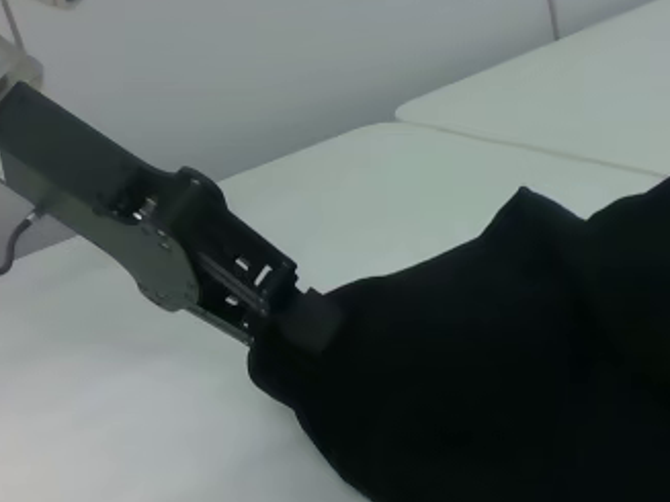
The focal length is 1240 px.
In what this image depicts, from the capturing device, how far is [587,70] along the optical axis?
87.0 cm

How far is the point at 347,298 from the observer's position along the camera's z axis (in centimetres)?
57.7

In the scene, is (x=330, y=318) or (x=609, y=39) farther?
(x=609, y=39)

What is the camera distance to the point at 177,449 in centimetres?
50.5

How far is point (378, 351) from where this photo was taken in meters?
0.525

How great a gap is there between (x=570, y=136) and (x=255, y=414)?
1.058 ft

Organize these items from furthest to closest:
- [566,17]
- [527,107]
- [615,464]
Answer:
[566,17] → [527,107] → [615,464]

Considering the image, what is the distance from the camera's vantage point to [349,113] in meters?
0.933

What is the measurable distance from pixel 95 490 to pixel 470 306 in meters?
0.177

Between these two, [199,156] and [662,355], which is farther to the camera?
[199,156]

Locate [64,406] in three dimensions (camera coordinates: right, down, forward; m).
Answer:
(-0.122, 0.070, 0.571)

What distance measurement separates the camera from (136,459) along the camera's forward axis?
0.506m

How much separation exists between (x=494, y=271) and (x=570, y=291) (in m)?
0.047

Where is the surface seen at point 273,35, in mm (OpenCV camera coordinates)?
(-44, -155, 892)

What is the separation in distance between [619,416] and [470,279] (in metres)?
0.150

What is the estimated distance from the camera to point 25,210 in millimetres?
859

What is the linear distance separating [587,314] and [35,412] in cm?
25.2

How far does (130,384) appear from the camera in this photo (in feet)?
1.894

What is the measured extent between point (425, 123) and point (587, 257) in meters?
0.303

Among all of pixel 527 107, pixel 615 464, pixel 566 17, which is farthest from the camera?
pixel 566 17

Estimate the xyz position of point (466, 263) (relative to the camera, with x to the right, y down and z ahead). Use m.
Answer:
(0.063, 0.006, 0.593)

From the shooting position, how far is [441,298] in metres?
0.562

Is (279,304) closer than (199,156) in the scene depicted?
Yes
